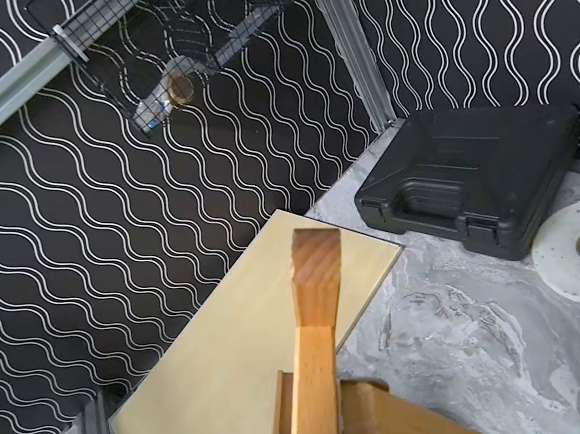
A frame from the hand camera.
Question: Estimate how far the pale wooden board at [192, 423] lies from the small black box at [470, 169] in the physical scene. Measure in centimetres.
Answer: 48.7

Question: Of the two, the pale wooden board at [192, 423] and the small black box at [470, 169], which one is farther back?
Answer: pale wooden board

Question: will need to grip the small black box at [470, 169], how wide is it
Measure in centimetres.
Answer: 22.8

